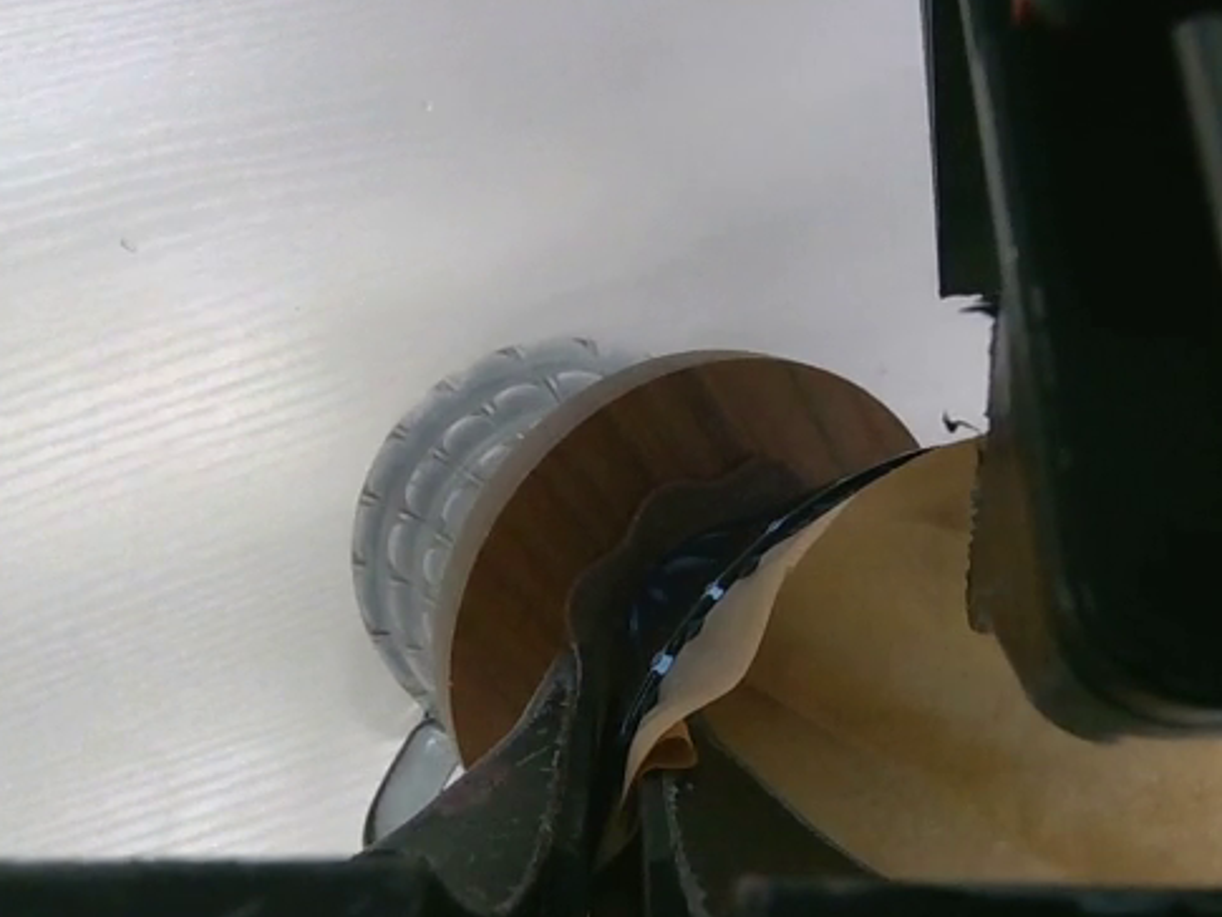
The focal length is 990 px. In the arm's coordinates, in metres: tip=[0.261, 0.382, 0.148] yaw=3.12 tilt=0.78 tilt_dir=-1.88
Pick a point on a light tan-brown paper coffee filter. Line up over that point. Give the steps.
Light tan-brown paper coffee filter: pixel (885, 719)
Where the gripper would land: (499, 549)
Gap right in the picture ≈ 0.024 m
Gap up in the picture ≈ 0.002 m
Picture right, in the arm's axes = (cos(yaw), sin(yaw)) = (cos(3.12), sin(3.12)) = (-1.000, 0.022)
Picture up, in the arm's axes = (-sin(yaw), cos(yaw)) = (-0.022, -1.000)
Move = gap right × picture right + gap up × picture up = 0.024 × (-1.000, 0.022) + 0.002 × (-0.022, -1.000) = (-0.024, -0.001) m
New position = tip + move = (0.261, 0.382) + (-0.024, -0.001) = (0.237, 0.381) m
Length of the move = √((-0.024)² + (-0.001)²) = 0.024 m
Lined up already (within 0.02 m)? 0.024 ≥ 0.02, so no
